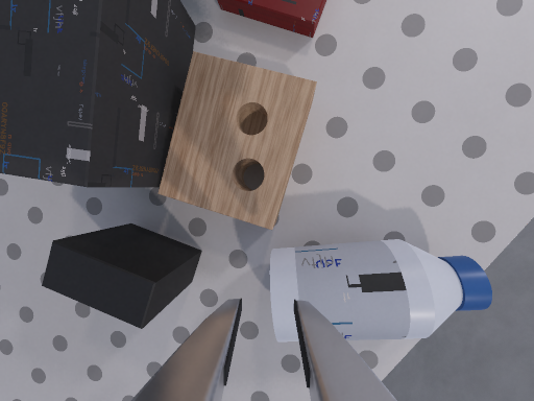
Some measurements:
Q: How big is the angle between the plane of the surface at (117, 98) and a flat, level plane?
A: 90°
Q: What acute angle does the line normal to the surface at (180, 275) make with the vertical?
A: 90°
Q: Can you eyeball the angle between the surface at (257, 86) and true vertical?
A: 90°
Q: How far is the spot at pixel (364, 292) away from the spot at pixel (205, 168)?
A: 4.5in
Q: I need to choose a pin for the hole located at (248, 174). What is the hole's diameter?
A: 0.8in
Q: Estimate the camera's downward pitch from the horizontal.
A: 82°
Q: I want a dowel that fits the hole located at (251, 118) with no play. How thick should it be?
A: 0.8in
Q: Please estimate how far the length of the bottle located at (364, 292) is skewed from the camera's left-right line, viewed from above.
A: 6°
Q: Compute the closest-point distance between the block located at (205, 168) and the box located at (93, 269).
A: 1.5in
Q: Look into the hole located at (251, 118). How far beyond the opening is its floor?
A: 0.7in
